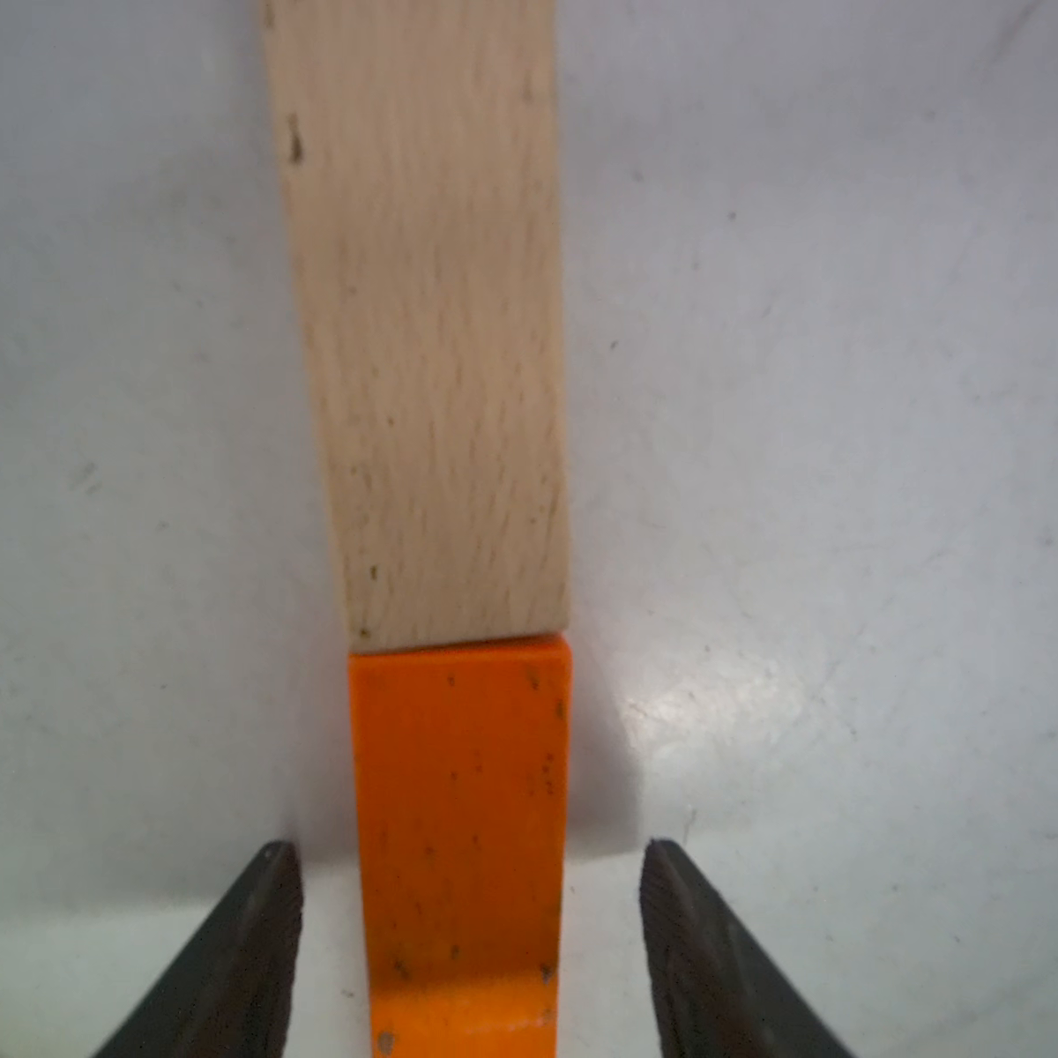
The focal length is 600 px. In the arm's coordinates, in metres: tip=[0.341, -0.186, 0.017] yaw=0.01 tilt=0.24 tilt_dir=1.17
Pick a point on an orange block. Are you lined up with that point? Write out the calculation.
Orange block: at (460, 823)
Going straight down, the gripper lands at: (456, 867)
Error right in the picture ~ 0.000 m
Error up in the picture ~ 0.017 m
Picture right, in the arm's axes = (cos(yaw), sin(yaw)) = (cos(0.01), sin(0.01)) = (1.000, 0.010)
Picture up, in the arm's axes = (-sin(yaw), cos(yaw)) = (-0.010, 1.000)
Move = error right * picture right + error up * picture up = 0.000 * (1.000, 0.010) + 0.017 * (-0.010, 1.000) = (0.000, 0.017) m
Target = tip + move = (0.341, -0.186) + (0.000, 0.017) = (0.341, -0.169) m
Length of the move = sqrt(0.000**2 + 0.017**2) = 0.017 m
Lined up (within 0.02 m)? 0.017 < 0.02, so yes
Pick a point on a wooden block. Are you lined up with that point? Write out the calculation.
Wooden block: at (434, 322)
Going straight down, the gripper lands at: (456, 867)
Error right in the picture ~ -0.002 m
Error up in the picture ~ 0.077 m
Picture right, in the arm's axes = (cos(yaw), sin(yaw)) = (cos(0.01), sin(0.01)) = (1.000, 0.010)
Picture up, in the arm's axes = (-sin(yaw), cos(yaw)) = (-0.010, 1.000)
Move = error right * picture right + error up * picture up = -0.002 * (1.000, 0.010) + 0.077 * (-0.010, 1.000) = (-0.003, 0.077) m
Target = tip + move = (0.341, -0.186) + (-0.003, 0.077) = (0.338, -0.109) m
Length of the move = sqrt((-0.003)**2 + 0.077**2) = 0.077 m
Lined up (within 0.02 m)? 0.077 >= 0.02, so no
